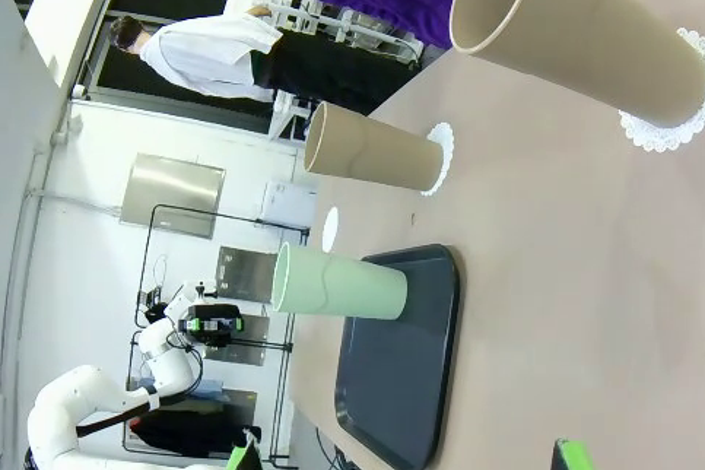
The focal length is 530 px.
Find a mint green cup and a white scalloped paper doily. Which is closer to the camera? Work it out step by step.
Mint green cup: at (314, 280), depth ≈ 60.9 cm
White scalloped paper doily: at (651, 137), depth ≈ 33.1 cm
Depths: 33.1 < 60.9
Closer to the camera: white scalloped paper doily
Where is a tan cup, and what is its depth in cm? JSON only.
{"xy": [534, 10], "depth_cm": 22.5}
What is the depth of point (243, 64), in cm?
225.8
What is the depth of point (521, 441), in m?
0.424
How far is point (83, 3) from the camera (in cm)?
342.2
